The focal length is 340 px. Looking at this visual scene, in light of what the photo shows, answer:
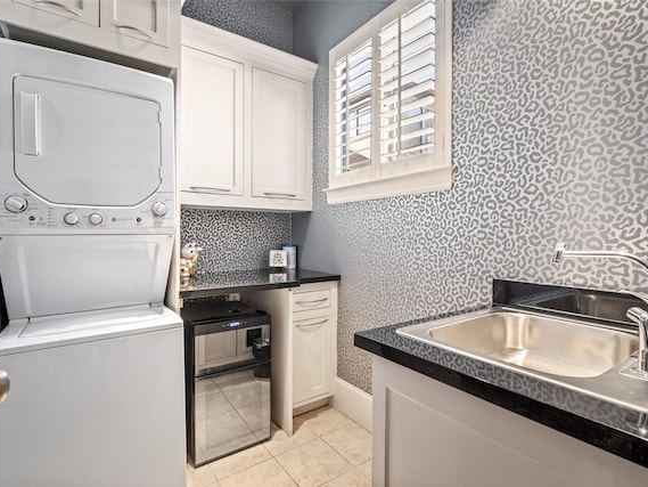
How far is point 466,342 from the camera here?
129 cm

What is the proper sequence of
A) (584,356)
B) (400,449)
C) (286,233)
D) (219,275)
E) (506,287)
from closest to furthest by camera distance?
(400,449) < (584,356) < (506,287) < (219,275) < (286,233)

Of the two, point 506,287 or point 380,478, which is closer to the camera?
point 380,478

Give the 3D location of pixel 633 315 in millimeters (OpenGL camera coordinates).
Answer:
(730, -170, -838)

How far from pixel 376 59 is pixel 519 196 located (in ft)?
4.01

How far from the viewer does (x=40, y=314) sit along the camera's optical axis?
1366 millimetres

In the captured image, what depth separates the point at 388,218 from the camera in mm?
2064

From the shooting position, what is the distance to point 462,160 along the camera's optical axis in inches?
65.9

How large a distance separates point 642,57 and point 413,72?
3.12 feet

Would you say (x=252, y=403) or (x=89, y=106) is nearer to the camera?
(x=89, y=106)

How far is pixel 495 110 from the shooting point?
1.53m

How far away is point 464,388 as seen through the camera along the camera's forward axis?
2.59 ft

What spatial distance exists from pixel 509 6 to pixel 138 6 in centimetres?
165

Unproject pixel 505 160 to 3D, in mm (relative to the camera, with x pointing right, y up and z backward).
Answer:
(777, 357, -1504)

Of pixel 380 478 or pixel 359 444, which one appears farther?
pixel 359 444

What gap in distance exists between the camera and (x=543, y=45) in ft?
4.51

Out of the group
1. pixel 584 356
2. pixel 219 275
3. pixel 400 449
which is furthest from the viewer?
pixel 219 275

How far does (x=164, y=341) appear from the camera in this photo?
56.4 inches

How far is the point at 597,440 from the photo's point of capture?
60cm

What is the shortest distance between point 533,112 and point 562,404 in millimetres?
1184

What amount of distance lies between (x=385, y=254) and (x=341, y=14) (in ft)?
5.62

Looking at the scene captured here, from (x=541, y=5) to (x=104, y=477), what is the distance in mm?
2517

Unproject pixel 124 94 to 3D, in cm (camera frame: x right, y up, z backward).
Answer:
(-87, 65, -146)
